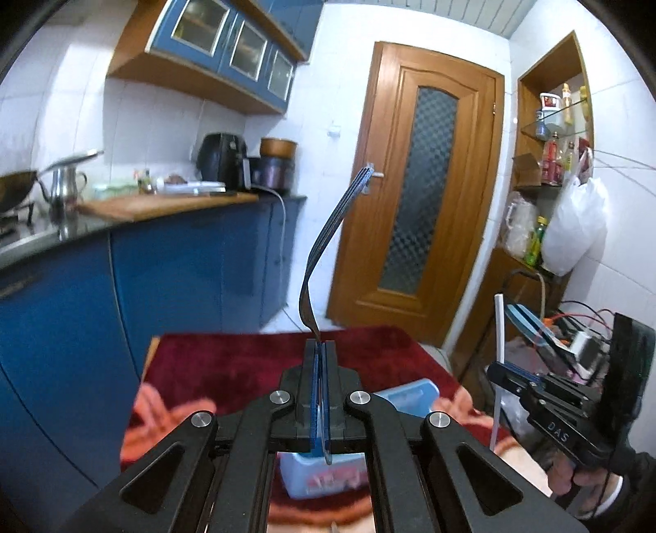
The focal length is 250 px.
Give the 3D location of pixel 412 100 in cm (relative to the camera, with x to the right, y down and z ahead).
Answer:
(51.4, -102.6, 110.9)

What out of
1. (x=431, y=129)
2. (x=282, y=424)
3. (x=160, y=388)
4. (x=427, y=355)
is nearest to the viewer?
(x=282, y=424)

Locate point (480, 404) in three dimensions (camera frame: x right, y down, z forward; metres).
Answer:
(0.446, 0.351, 0.551)

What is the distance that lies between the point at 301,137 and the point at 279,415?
1648 mm

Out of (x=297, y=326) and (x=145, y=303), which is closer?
(x=145, y=303)

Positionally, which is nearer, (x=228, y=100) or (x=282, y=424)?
(x=282, y=424)

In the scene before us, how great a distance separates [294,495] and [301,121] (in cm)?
171.7

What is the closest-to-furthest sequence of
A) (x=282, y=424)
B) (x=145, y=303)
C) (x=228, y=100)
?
(x=282, y=424), (x=145, y=303), (x=228, y=100)

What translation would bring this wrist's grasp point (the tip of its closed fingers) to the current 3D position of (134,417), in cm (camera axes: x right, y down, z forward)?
(-25.6, 15.2, 10.6)

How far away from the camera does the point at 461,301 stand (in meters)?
1.478

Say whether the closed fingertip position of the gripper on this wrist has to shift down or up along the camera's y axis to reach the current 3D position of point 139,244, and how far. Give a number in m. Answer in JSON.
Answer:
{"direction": "up", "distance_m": 0.126}

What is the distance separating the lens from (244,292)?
1.165 meters

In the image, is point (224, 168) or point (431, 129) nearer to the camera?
point (224, 168)

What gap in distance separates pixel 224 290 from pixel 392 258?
970 millimetres

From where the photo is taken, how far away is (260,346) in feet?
1.512

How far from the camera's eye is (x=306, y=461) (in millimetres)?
173

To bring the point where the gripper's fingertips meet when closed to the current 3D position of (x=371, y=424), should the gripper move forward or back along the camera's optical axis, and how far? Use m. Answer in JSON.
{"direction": "back", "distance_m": 0.066}

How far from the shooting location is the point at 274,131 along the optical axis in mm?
1441

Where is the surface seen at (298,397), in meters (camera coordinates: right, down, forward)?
(-0.008, 0.040, 0.080)

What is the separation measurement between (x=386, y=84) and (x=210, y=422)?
160.9 cm

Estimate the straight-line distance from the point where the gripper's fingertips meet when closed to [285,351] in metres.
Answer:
0.354

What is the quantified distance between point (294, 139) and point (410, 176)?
2.476ft

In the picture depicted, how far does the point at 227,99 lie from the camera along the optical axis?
3.414 feet

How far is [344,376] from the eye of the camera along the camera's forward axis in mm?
92

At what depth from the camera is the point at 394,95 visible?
111.5 centimetres

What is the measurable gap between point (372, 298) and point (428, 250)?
1.502 ft

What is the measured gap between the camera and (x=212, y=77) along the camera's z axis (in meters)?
0.715
